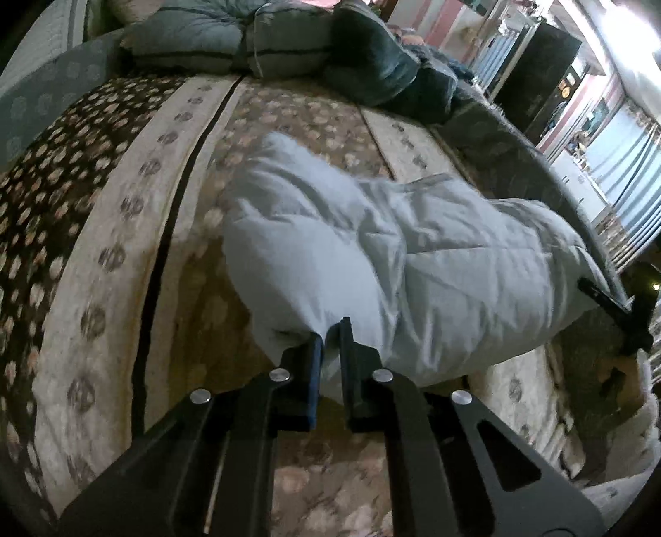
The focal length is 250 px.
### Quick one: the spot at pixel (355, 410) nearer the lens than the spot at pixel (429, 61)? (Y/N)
Y

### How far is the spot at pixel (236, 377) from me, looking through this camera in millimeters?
237

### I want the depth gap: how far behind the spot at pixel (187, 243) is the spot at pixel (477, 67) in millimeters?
1102

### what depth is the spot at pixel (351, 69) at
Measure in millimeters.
687

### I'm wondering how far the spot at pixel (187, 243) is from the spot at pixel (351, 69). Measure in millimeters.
788

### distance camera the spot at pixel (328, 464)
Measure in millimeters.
204

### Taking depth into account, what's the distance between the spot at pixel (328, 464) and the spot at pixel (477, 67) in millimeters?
2565

